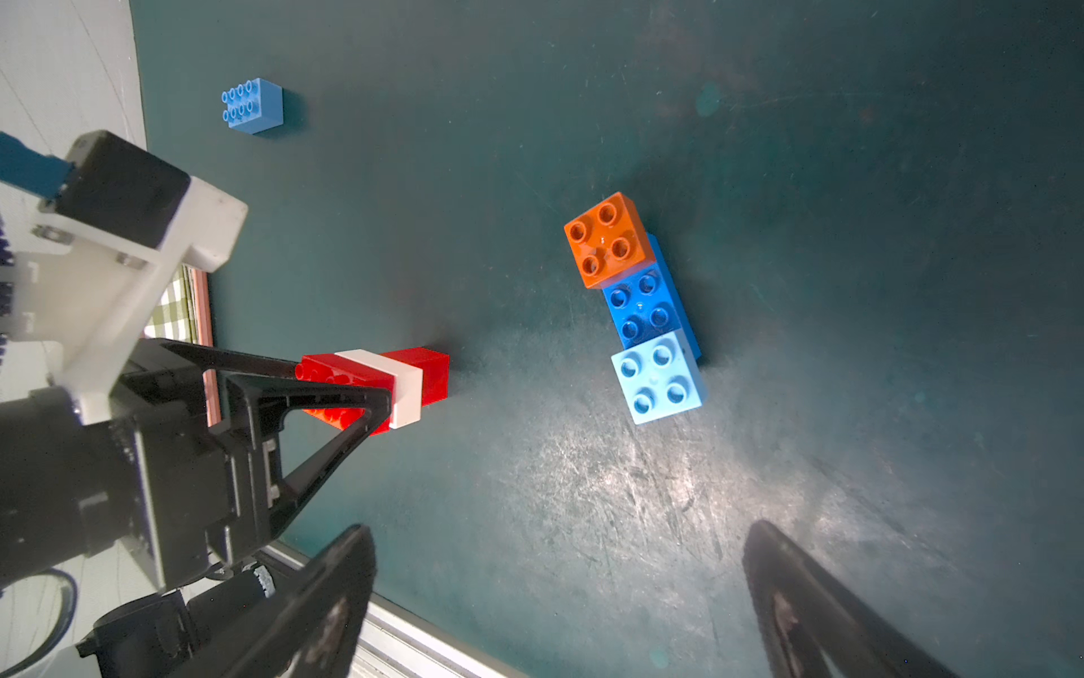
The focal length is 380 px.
the light-blue brick at pixel column 656, row 376 measured width	3.4 cm
which nearer the loose blue brick at pixel column 252, row 106 vs the orange brick at pixel column 607, row 240	the orange brick
depth of the light-blue brick at pixel column 656, row 376	17.0 cm
